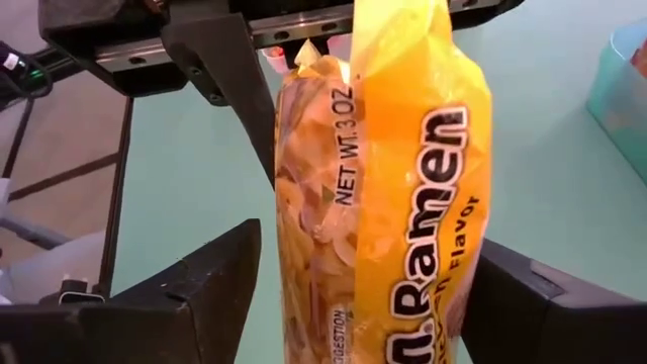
In the wrist camera's image, what's the vertical gap between the teal bin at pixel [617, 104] and the gripper's pointing direction? Roughly is fine. Answer in a sentence.
=> In the gripper's frame, the teal bin sits relative to its pointing line, up or down, at 2 centimeters up.
Along the gripper's pointing direction, would the teal bin lie beyond a 7.5 centimeters advance? Reply YES or NO.
=> YES
Operator check: the teal bin left or right of TCP? Answer in a sentence.
=> To reach the teal bin, the hand has to go right.
In the wrist camera image, what side-to-side and up-down translation aligns the tool tip with the orange-red Maruchan noodle packet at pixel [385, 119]? Roughly is fine. Answer in a sentence.
=> You point straight at the orange-red Maruchan noodle packet after moving 0 centimeters to the right and 5 centimeters up.
